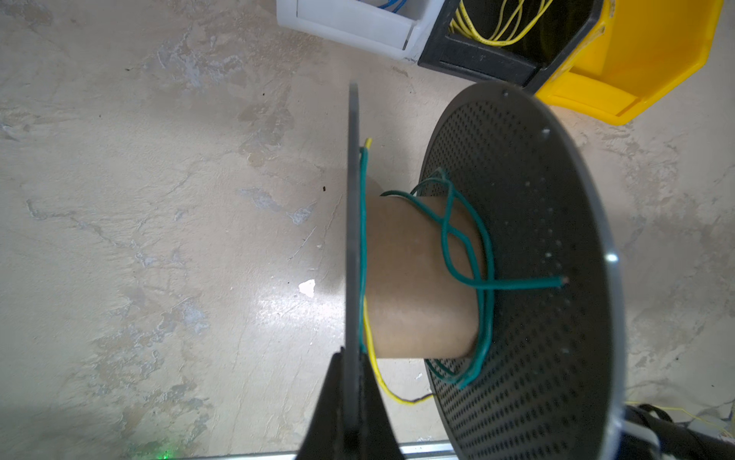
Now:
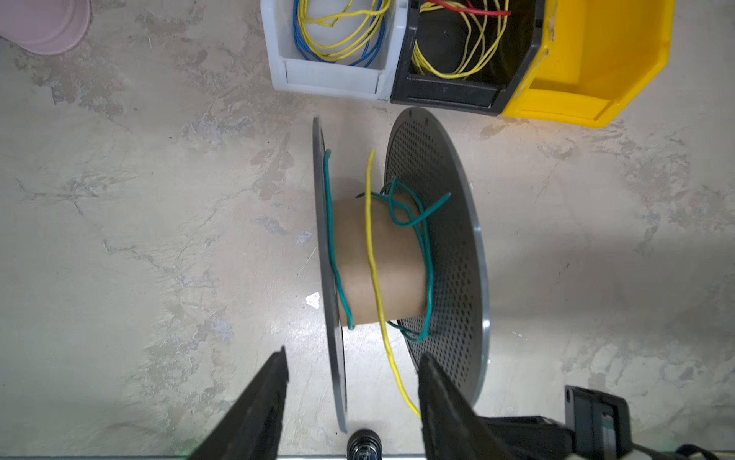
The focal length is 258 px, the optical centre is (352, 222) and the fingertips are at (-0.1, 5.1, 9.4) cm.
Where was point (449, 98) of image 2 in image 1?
[483, 70]
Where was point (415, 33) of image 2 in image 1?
out of view
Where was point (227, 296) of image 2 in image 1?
[203, 280]
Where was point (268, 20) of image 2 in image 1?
out of view
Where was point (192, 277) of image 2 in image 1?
[157, 255]
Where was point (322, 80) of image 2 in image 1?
[342, 21]
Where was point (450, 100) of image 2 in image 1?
[484, 72]
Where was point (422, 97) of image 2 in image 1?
[455, 63]
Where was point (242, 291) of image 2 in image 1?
[223, 275]
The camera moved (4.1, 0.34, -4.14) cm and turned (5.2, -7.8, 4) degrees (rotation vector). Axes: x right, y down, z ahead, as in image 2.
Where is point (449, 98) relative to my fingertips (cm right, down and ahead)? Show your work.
Same point in image 1: (483, 70)
Lens distortion: small
With the camera's turn undone = (483, 70) rotated by (-5.2, 7.8, -4) degrees = (512, 80)
Shift in x = 512 - 449 = 63 px
Pixels from centre = 512 - 352 = 160 px
Depth = (focal length * move right - pixels from centre * move ahead) / shift = (258 * 4.1 - 160 * (-4.14)) / 63 = (1057.8 - (-662.4)) / 63 = 1720.2 / 63 = 27.3 cm
Right of the camera ≈ 10.3 cm
Down from the camera ≈ -12.3 cm
From the fingertips = (right, down, depth) - fingertips = (10.3, -12.3, 27.3) - (-0.1, 5.1, 9.4) = (10.4, -17.4, 17.9) cm
Between the fingers? no
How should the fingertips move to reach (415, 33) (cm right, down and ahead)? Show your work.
Same point in image 1: out of view, so can't triangulate
Estimated depth ≈ 22.0 cm
Right of the camera ≈ 5.4 cm
Down from the camera ≈ -15.1 cm
From the fingertips = (right, down, depth) - fingertips = (5.4, -15.1, 22.0) - (-0.1, 5.1, 9.4) = (5.5, -20.2, 12.6) cm
Between the fingers? no
